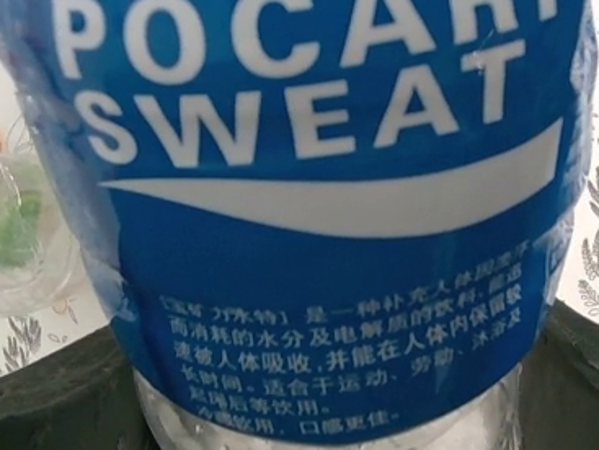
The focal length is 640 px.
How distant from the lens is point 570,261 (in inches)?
10.82

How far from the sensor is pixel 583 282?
0.27 m

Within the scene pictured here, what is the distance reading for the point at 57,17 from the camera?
5.5 centimetres

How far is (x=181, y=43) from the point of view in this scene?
0.171 ft

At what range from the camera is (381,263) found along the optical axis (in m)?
0.06

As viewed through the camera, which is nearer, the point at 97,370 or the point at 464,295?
the point at 464,295

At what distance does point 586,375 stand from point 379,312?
0.120 feet

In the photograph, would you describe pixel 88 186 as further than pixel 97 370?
No

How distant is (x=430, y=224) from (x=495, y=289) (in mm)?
13

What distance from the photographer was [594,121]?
266mm

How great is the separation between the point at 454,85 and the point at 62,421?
52 millimetres

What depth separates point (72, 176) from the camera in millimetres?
65

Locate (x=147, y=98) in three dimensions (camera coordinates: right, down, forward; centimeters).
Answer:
(-1.3, -1.1, 5.5)

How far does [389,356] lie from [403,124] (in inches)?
0.95

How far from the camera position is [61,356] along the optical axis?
9.5 centimetres

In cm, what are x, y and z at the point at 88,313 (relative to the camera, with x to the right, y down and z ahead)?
(-11.2, 4.7, 35.5)

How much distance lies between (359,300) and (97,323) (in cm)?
31.8

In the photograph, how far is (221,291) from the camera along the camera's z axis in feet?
0.21

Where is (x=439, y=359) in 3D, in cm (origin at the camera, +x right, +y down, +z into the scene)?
(1.5, 1.4, 6.7)

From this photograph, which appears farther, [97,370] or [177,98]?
[97,370]

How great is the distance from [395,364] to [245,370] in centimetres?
1.5
